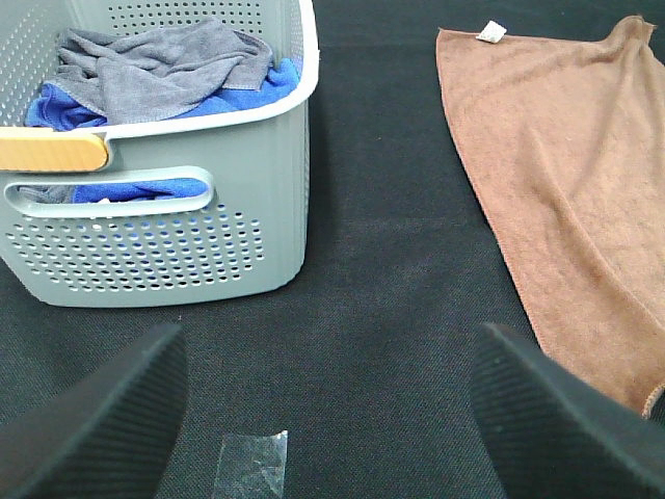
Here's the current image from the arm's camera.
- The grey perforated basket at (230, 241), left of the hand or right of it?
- left
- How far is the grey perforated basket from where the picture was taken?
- roughly 0.365 m
